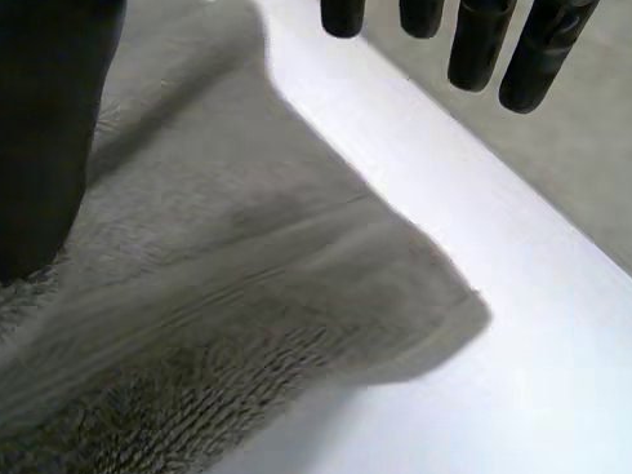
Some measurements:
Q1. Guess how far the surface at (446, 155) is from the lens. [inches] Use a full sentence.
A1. The distance between the camera and the surface at (446, 155) comes out to 20.0 inches.

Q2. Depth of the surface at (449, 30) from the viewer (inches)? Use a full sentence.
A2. The z-distance from the camera to the surface at (449, 30) is 22.3 inches.

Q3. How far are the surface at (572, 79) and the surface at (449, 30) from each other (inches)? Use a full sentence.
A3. The direct distance between the surface at (572, 79) and the surface at (449, 30) works out to 5.7 inches.

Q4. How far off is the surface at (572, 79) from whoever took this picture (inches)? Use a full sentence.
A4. The surface at (572, 79) lies at roughly 20.3 inches from the camera.

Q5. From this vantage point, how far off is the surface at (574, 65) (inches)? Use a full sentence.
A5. The photo places the surface at (574, 65) at a depth of 20.1 inches.

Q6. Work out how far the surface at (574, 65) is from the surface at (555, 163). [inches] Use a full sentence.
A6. Between the surface at (574, 65) and the surface at (555, 163), the distance is 4.1 inches.

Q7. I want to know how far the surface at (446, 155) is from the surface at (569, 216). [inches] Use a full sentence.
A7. As the crow flies, the surface at (446, 155) to the surface at (569, 216) is 6.5 inches.

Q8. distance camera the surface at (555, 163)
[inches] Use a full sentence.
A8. From the lens, the surface at (555, 163) is about 21.5 inches away.

